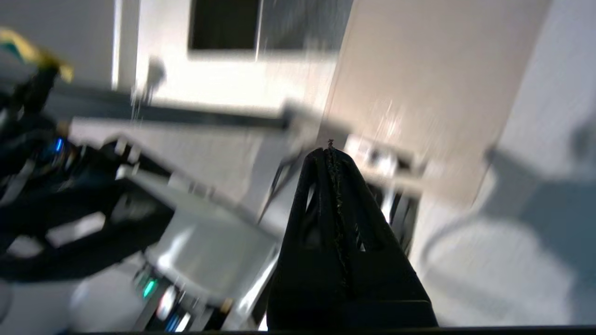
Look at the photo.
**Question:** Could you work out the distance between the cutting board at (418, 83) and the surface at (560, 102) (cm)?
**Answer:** 16.4 centimetres

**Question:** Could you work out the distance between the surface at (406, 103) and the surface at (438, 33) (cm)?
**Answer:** 10.1 centimetres

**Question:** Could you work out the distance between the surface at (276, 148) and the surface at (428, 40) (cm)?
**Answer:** 32.9 centimetres

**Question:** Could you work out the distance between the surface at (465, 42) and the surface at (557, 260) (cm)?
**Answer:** 29.9 centimetres

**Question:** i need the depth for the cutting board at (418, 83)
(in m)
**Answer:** 0.419 metres

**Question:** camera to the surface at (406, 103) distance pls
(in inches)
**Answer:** 16.9 inches

